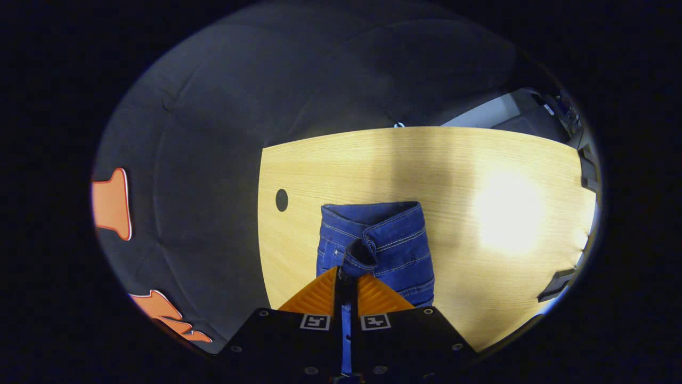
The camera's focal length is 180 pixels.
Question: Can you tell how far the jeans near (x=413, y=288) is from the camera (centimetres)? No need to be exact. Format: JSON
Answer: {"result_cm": 16}

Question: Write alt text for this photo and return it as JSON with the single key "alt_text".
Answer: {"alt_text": "Wide-angle view from a gripper with orange fingers, facing folded blue jeans on a light wooden table."}

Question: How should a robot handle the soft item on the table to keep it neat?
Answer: Grip gently and keep the folds together.

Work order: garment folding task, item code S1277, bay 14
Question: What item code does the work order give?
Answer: S1277

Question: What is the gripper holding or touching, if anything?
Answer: The gripper's fingers are at the blue denim and seem to be touching it, though a firm grip isn't clear.

